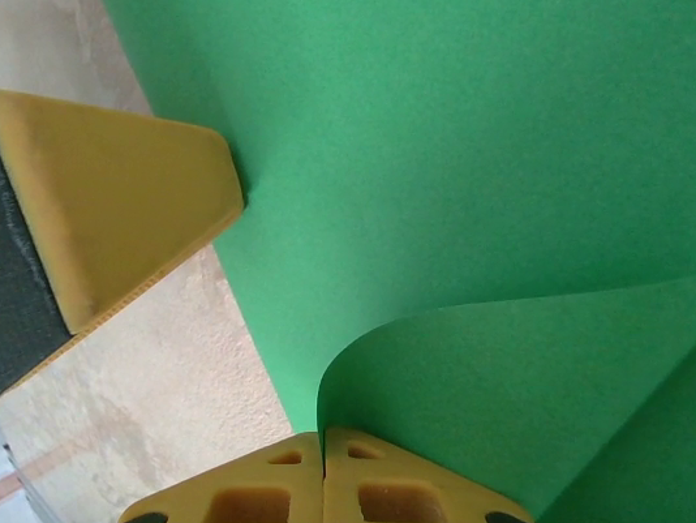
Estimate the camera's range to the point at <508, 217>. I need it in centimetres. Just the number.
6.5
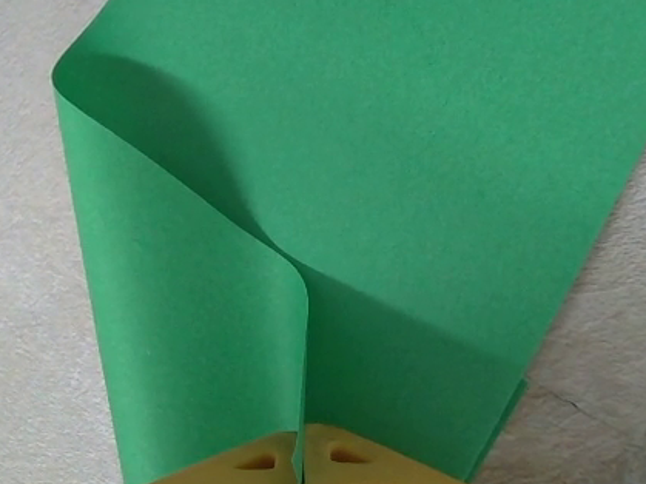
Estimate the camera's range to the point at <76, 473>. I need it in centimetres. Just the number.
11.7
